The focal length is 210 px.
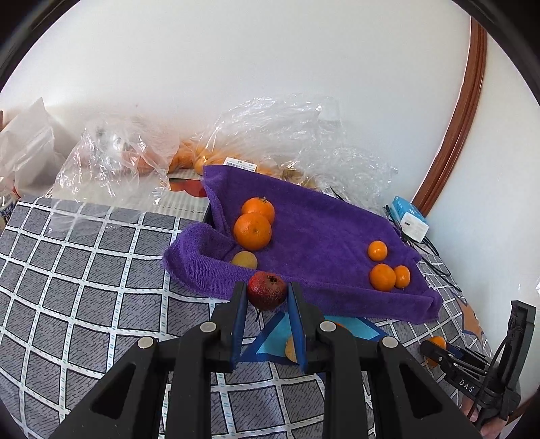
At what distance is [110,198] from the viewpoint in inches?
7.66

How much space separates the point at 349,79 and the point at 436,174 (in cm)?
44.0

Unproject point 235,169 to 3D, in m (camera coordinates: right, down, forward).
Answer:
(-0.048, -0.100, 0.308)

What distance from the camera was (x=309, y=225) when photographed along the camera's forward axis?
0.312 m

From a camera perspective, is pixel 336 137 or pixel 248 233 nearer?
pixel 248 233

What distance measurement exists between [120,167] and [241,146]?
0.215 meters

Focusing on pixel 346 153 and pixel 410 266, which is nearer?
pixel 410 266

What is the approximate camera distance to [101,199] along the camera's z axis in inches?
7.44

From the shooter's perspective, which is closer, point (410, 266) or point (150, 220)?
point (150, 220)

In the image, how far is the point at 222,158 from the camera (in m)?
0.340

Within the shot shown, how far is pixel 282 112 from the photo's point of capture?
32.9 cm

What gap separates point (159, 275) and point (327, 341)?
0.489 ft

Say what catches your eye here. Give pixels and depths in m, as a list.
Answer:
- small dark red fruit (266,290): 0.111 m
- small yellow fruit (243,260): 0.189 m

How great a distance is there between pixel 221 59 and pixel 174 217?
32.8cm

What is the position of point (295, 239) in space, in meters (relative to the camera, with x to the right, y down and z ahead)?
(0.037, 0.007, 0.270)

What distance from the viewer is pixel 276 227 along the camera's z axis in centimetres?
27.9

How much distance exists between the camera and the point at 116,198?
0.654ft

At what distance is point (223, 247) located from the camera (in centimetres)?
20.5
